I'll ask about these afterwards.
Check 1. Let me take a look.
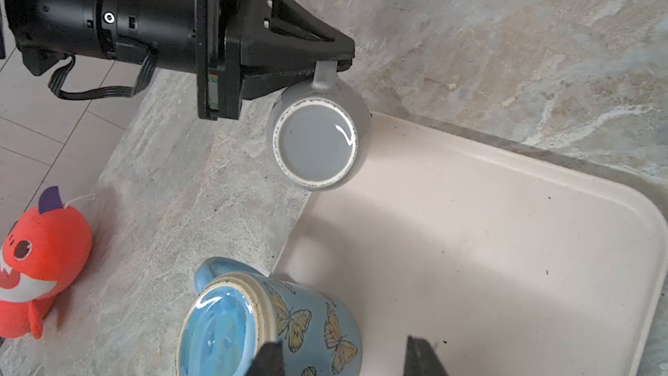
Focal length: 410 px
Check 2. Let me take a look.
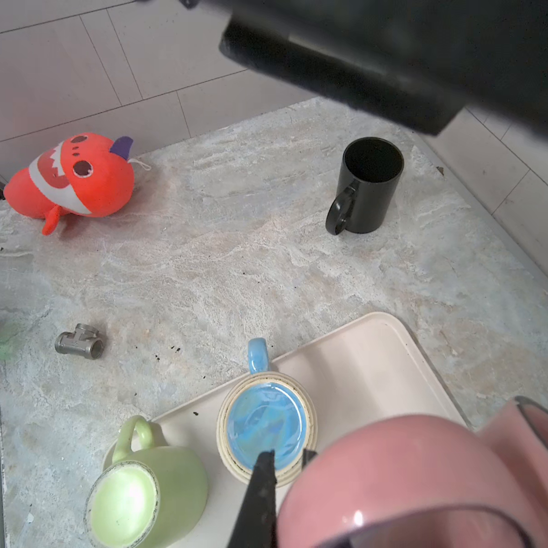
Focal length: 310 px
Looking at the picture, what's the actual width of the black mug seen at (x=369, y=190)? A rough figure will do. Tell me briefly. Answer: It's about 3 inches across.
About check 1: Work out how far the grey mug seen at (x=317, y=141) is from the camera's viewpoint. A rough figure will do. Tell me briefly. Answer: About 10 inches from the camera.
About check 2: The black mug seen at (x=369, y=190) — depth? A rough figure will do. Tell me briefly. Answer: Depth: 15 inches.
